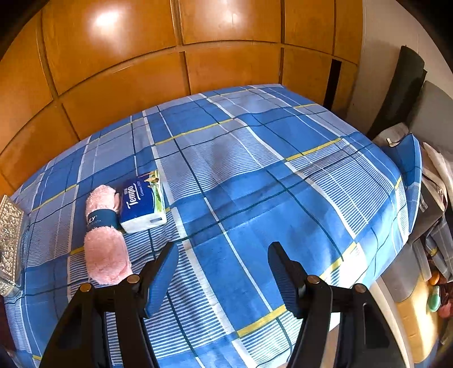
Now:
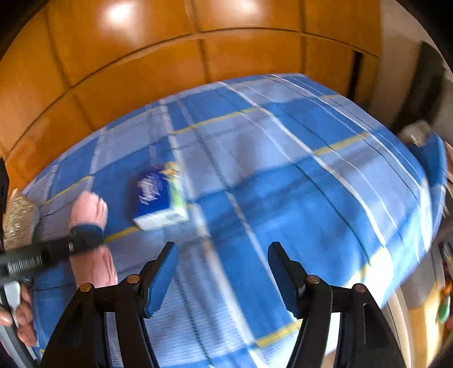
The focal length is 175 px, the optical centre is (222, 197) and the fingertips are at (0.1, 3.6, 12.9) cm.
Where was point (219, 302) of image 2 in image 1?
[200, 296]
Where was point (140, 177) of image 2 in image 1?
[126, 185]
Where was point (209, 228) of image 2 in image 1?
[188, 230]
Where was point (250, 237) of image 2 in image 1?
[227, 237]
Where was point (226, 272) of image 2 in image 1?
[204, 269]
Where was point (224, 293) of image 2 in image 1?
[205, 288]
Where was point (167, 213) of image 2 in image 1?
[151, 217]
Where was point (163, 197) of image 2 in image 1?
[148, 203]
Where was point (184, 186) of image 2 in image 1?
[164, 193]
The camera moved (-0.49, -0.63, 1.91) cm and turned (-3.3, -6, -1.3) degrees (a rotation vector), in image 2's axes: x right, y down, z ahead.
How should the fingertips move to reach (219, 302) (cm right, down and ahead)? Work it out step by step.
Match in image 1: (200, 296)
Lens distortion: large, but it has little effect on this depth
Corrected for the turn = (200, 296) rotated by (3.3, 6, 1.3) degrees = (217, 282)
Parallax in y = 282 − 302 = -20 px
Pixels from centre = 282 − 197 = 85 px
Depth = (focal length × move down − pixels from centre × move ahead) ÷ parallax = (175 × (-0.63) − 85 × 1.91) ÷ (-20) = (-110.25 − 162.35) ÷ (-20) = -272.6 ÷ (-20) = 13.6 cm
Right of the camera ≈ -0.3 cm
Down from the camera ≈ 9.3 cm
From the fingertips = (right, down, depth) − fingertips = (-0.3, 9.3, 13.6) − (0.1, 3.6, 12.9) = (-0.4, 5.7, 0.7) cm
Between the fingers? no
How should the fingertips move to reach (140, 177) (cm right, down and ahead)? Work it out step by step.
Match in image 1: (126, 185)
Lens distortion: too large to triangulate
Depth ≈ 19.2 cm
Right of the camera ≈ -9.9 cm
Down from the camera ≈ -2.4 cm
From the fingertips = (right, down, depth) − fingertips = (-9.9, -2.4, 19.2) − (0.1, 3.6, 12.9) = (-10.0, -6.0, 6.3) cm
Between the fingers? no
